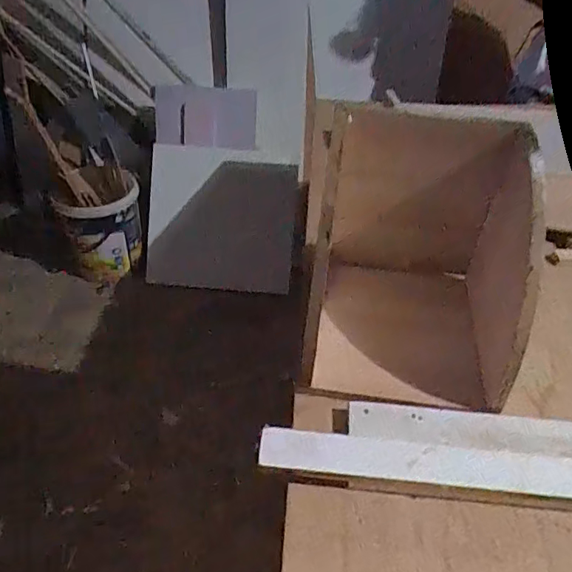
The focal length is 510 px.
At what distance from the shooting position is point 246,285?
24.09 inches

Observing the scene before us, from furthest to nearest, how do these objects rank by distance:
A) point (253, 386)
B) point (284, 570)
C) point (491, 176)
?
1. point (491, 176)
2. point (253, 386)
3. point (284, 570)

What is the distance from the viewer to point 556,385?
777 millimetres

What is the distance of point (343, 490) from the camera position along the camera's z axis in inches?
25.03

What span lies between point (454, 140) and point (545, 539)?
549 mm

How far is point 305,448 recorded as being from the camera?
634mm

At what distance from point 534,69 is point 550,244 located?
71.1 cm

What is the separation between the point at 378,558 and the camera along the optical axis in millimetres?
585

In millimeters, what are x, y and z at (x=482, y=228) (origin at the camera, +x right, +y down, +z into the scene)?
(318, -93, 824)

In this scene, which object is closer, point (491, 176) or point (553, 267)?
point (491, 176)

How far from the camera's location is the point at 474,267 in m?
0.828

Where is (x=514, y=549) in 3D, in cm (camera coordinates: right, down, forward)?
(26.7, 30.7, 59.4)

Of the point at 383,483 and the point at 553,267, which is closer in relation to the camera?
the point at 383,483

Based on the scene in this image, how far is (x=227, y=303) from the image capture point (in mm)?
600

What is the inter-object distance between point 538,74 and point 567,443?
3.764ft

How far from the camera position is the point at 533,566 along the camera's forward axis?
58.1cm

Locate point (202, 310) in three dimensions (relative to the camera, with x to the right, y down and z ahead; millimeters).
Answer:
(-95, 27, 583)

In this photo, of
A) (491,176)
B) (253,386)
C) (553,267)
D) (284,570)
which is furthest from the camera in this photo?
(553,267)

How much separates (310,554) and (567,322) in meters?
0.569

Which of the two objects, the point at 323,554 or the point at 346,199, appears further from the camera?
the point at 346,199

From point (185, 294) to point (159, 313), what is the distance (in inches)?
1.38

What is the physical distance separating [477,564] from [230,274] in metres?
0.435

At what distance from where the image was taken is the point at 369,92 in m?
1.886
